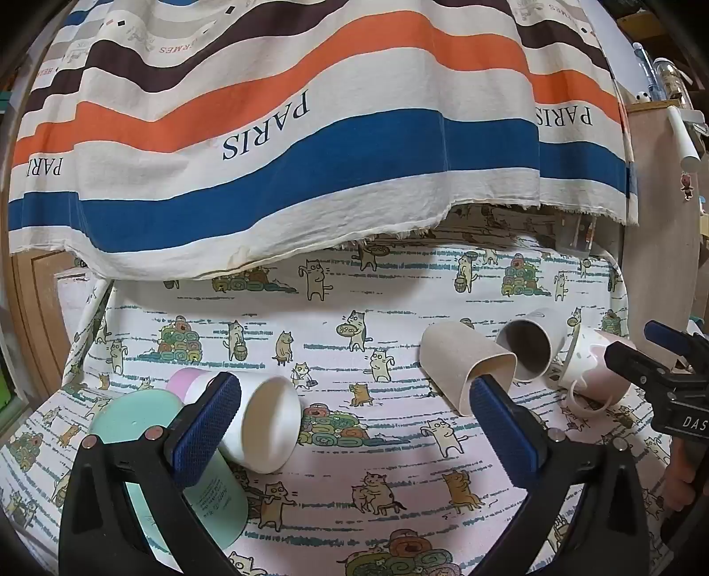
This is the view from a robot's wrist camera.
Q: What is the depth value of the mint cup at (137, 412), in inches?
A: Approximately 4.4 in
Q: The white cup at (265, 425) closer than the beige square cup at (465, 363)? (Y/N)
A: Y
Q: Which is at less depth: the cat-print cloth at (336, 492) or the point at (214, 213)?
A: The cat-print cloth at (336, 492)
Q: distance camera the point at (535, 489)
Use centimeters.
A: Approximately 4.7 cm
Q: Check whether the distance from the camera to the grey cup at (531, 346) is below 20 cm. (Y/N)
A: N
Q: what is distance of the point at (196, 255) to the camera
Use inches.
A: Approximately 9.6 in
